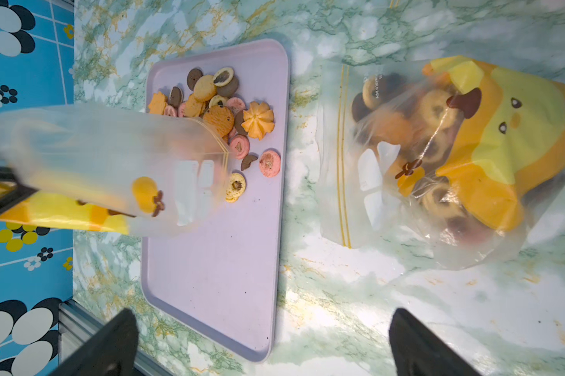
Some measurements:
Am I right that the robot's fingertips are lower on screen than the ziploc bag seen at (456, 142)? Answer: Yes.
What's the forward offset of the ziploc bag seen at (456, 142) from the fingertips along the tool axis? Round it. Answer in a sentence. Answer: The along-axis distance from the fingertips to the ziploc bag seen at (456, 142) works out to 12 centimeters.
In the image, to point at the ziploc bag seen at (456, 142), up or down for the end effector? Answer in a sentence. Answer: As shown by the wrist cam, the gripper reaches the ziploc bag seen at (456, 142) in aim by moving up.
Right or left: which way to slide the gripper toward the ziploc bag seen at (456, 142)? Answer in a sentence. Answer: The ziploc bag seen at (456, 142) lies to the gripper's right.
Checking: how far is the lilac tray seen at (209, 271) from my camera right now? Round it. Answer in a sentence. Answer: The lilac tray seen at (209, 271) is at a depth of 38 centimeters.
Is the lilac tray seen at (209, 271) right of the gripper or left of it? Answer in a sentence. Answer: Relative to my fingers, the lilac tray seen at (209, 271) is on my left.
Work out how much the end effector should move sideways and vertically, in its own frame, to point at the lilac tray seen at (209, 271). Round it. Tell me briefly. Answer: Move 7 centimeters to the left and 20 centimeters down.
